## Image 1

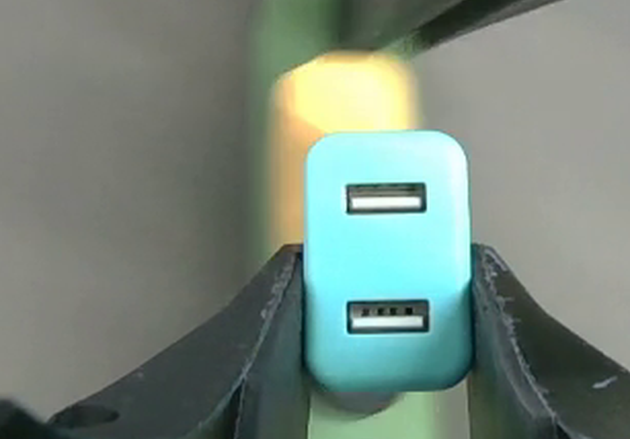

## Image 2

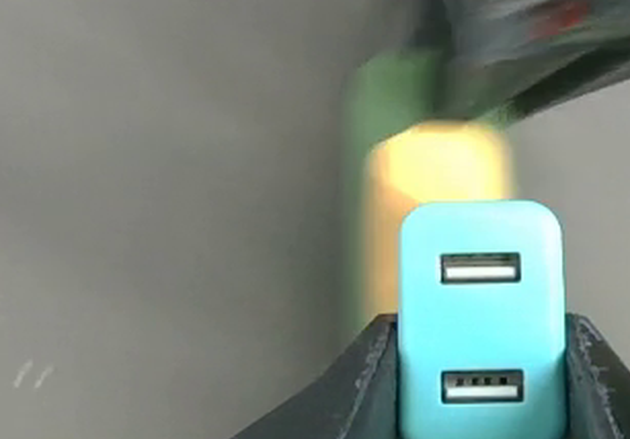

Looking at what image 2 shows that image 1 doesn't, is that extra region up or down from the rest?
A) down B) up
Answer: B
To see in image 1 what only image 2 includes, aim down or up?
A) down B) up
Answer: B
